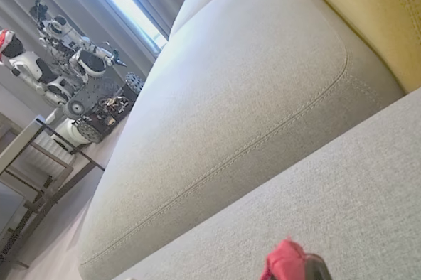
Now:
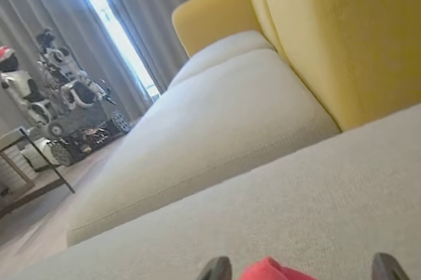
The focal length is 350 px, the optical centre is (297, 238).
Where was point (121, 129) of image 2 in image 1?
[139, 92]
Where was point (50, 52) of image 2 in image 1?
[48, 25]
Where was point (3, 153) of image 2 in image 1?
[34, 144]
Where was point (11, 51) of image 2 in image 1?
[11, 33]
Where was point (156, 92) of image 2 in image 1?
[164, 42]
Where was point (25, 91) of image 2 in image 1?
[36, 73]
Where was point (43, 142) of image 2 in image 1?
[68, 123]
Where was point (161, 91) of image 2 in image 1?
[167, 41]
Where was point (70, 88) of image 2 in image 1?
[78, 59]
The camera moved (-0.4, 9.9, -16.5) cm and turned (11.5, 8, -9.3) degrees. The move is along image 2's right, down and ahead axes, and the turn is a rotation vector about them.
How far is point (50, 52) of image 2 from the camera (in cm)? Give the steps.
Same point in image 1: (48, 25)
Lens distortion: too large to triangulate
Estimated depth ≈ 285.8 cm
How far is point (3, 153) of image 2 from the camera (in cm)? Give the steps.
Same point in image 1: (34, 144)
Lens distortion: too large to triangulate
Estimated depth ≈ 271.2 cm
